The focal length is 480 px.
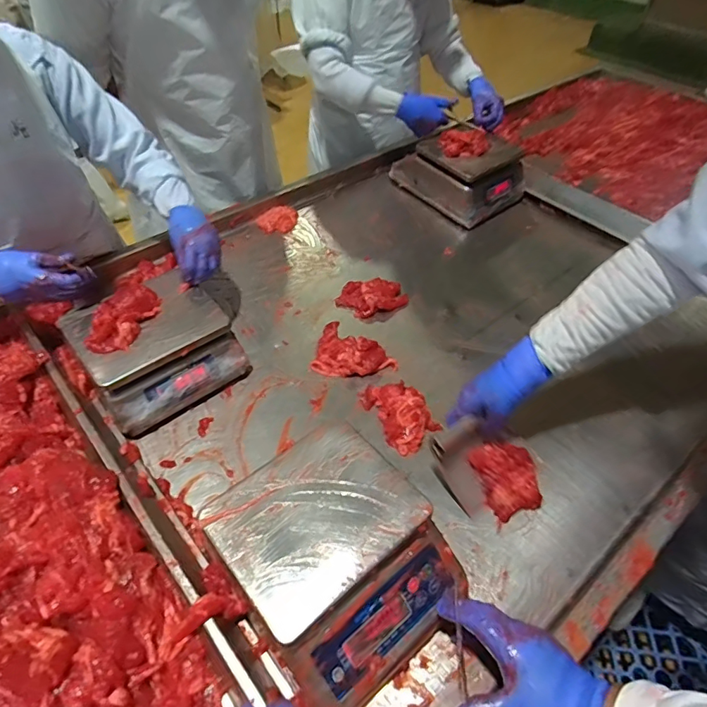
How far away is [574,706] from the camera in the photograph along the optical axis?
462mm

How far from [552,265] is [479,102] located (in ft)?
1.527

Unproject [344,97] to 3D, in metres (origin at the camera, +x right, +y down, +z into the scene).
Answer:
(-0.022, -0.627, 1.174)

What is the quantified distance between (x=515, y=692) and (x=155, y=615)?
40.7 cm

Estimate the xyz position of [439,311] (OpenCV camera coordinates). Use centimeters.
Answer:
(17.4, -8.5, 96.7)

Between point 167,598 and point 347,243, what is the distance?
0.801m

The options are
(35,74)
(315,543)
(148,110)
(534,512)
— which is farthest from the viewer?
(148,110)

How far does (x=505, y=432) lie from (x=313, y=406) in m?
0.318

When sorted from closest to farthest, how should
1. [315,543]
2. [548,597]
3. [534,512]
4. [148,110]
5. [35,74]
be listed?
1. [315,543]
2. [548,597]
3. [534,512]
4. [35,74]
5. [148,110]

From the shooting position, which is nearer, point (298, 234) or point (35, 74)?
point (35, 74)

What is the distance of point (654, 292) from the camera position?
60.7 centimetres

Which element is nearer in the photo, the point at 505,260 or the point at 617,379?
the point at 617,379

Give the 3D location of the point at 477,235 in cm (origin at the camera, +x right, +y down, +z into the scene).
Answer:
(29.4, -28.0, 113.9)

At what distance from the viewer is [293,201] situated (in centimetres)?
118.9

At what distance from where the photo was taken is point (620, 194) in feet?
3.878

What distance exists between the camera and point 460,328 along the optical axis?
943mm

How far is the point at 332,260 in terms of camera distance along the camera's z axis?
42.45 inches

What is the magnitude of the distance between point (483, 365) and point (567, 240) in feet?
1.447

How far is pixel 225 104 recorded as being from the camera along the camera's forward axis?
1.083 meters

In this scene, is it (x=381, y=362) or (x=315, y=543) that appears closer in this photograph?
(x=315, y=543)

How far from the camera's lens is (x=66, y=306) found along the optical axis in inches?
37.29

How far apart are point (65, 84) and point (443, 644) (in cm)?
105.4

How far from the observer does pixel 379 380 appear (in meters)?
0.856
